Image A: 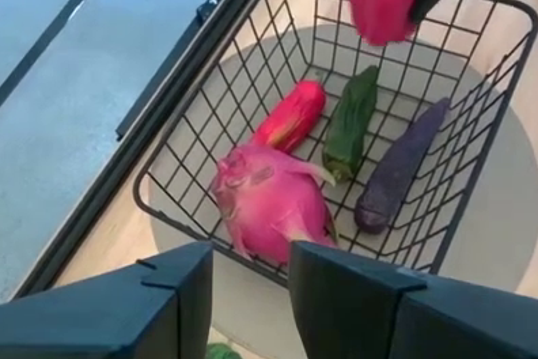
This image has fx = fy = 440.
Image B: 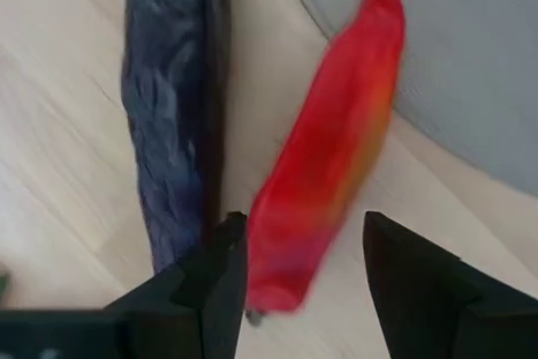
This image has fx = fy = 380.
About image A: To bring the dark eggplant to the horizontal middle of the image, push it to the left.
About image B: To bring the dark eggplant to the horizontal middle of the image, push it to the right.
